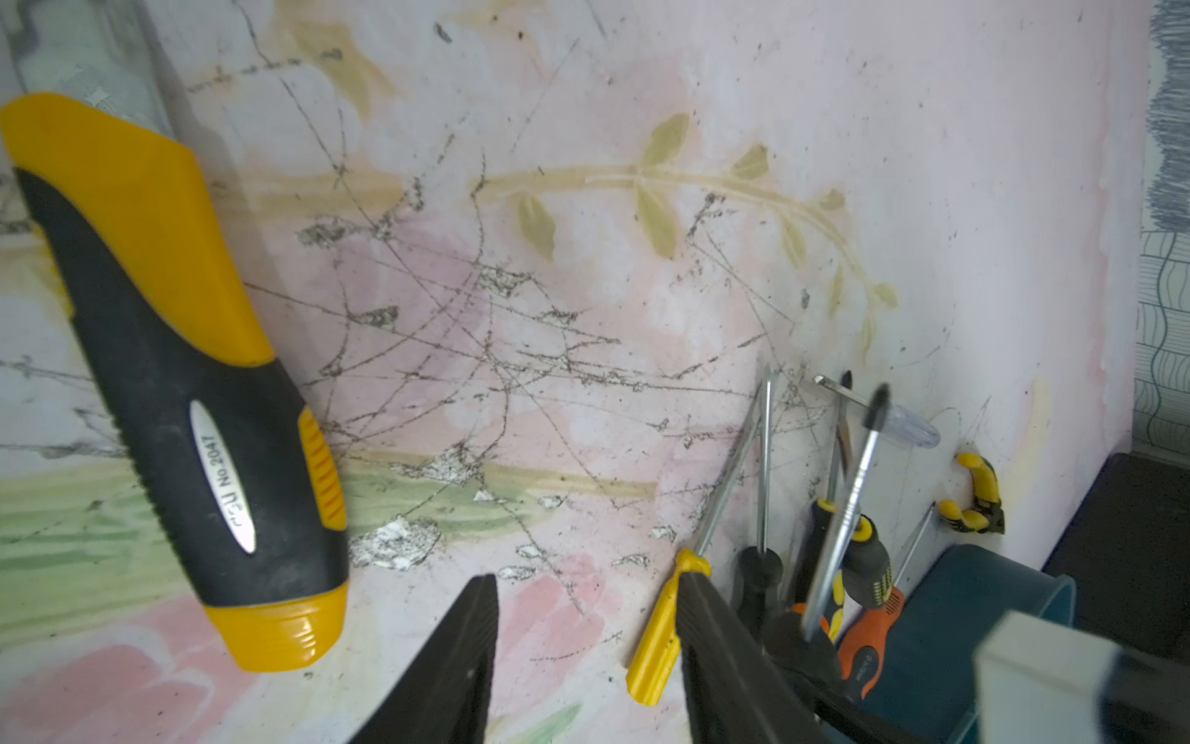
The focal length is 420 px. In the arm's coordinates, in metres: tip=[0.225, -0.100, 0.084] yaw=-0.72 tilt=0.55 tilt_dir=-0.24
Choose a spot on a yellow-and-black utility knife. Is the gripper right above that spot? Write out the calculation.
Yellow-and-black utility knife: at (220, 432)
Where the gripper would land: (499, 468)
Gap right in the picture ≈ -0.072 m
Gap up in the picture ≈ 0.033 m
Picture right, in the arm's axes = (cos(yaw), sin(yaw)) = (cos(-0.72), sin(-0.72)) = (0.752, -0.659)
Picture up, in the arm's axes = (-sin(yaw), cos(yaw)) = (0.659, 0.752)
Move = gap right · picture right + gap up · picture up = -0.072 · (0.752, -0.659) + 0.033 · (0.659, 0.752) = (-0.032, 0.072) m
Goal = tip + move = (0.225, -0.100) + (-0.032, 0.072) = (0.193, -0.028) m
Length of the move = √((-0.032)² + 0.072²) = 0.079 m
Lined up (within 0.02 m)? 0.079 ≥ 0.02, so no
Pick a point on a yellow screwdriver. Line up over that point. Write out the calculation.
Yellow screwdriver: at (659, 649)
Where the gripper would land: (499, 468)
Gap right in the picture ≈ 0.070 m
Gap up in the picture ≈ -0.101 m
Picture right, in the arm's axes = (cos(yaw), sin(yaw)) = (cos(-0.72), sin(-0.72)) = (0.752, -0.659)
Picture up, in the arm's axes = (-sin(yaw), cos(yaw)) = (0.659, 0.752)
Move = gap right · picture right + gap up · picture up = 0.070 · (0.752, -0.659) + (-0.101) · (0.659, 0.752) = (-0.014, -0.122) m
Goal = tip + move = (0.225, -0.100) + (-0.014, -0.122) = (0.211, -0.222) m
Length of the move = √((-0.014)² + (-0.122)²) = 0.123 m
Lined up to begin with (within 0.02 m)? 0.123 ≥ 0.02, so no
